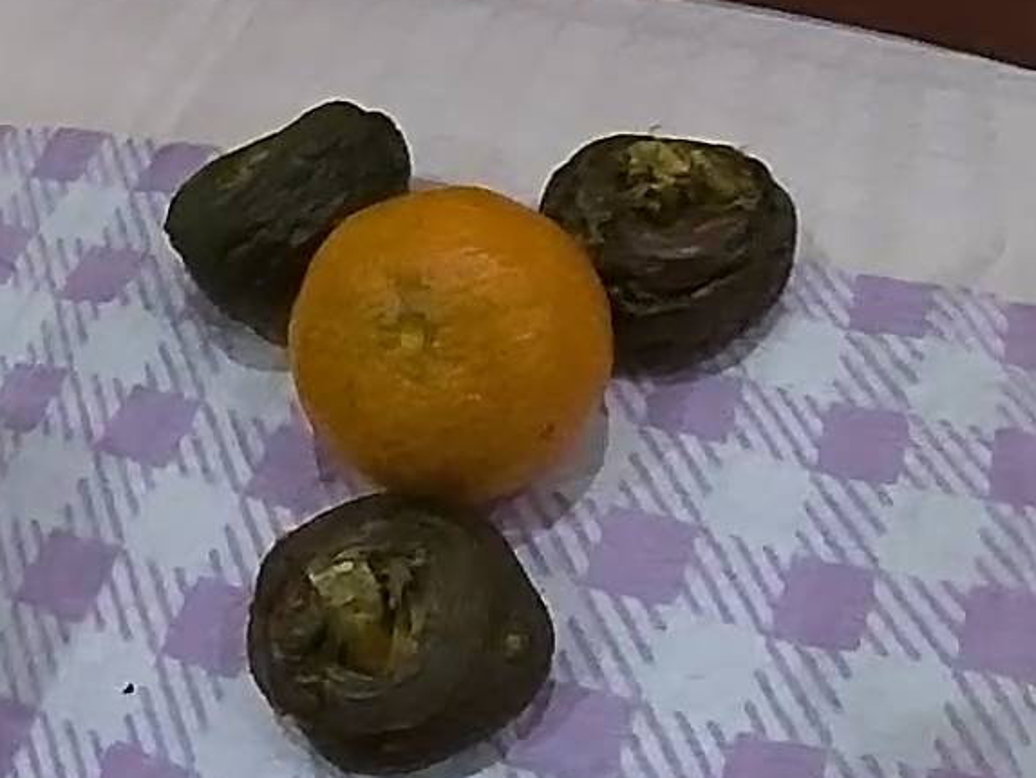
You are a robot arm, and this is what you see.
Prompt: Project the centers of the dark brown wrinkled fruit at <402, 632> and the round brown fruit at <684, 223> onto the image's horizontal axis. Which end of the resulting interval, left or right, comes from the dark brown wrinkled fruit at <402, 632>?
A. left
B. right
Response: A.

Prompt: If the photo were a map with north at the top, would the round brown fruit at <684, 223> be south of the dark brown wrinkled fruit at <402, 632>?
A. yes
B. no
Response: B.

Prompt: In the picture, is moving to the round brown fruit at <684, 223> from the centre a move away from or towards the right edge?
A. away from
B. towards
Response: B.

